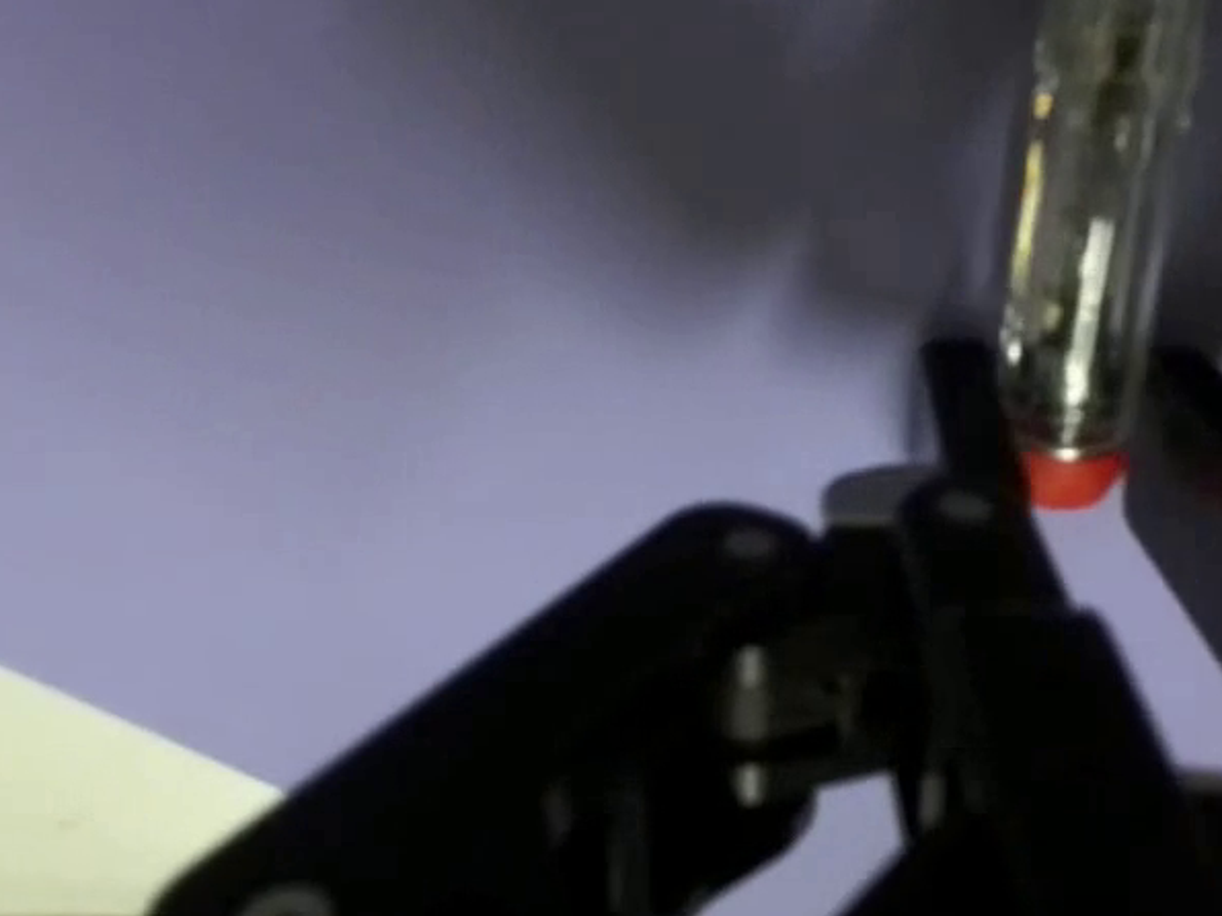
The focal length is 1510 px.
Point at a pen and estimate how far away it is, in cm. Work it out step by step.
Position in the image: (1099, 210)
Edges: (1047, 5), (1203, 31)
Span in pixels = sqrt((1203 - 1047)**2 + (31 - 5)**2) = 158 px
Actual span ~ 1.5 cm
Distance = focal length * actual span / span in pixels = 1510 * 1.5 / 158 = 14.3 cm
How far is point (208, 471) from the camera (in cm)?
18.6
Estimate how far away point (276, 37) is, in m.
0.155
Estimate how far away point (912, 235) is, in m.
0.166
